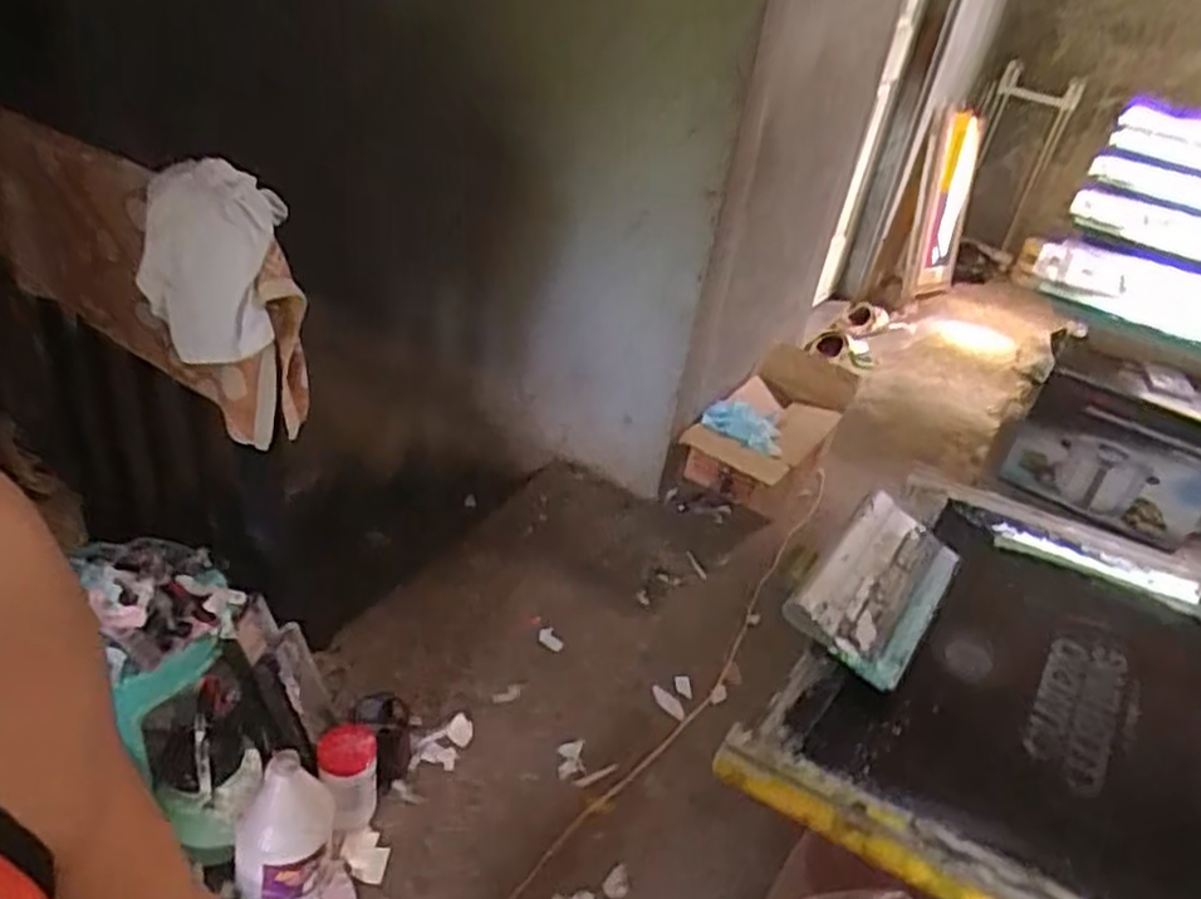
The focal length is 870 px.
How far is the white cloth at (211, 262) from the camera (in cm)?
117.5
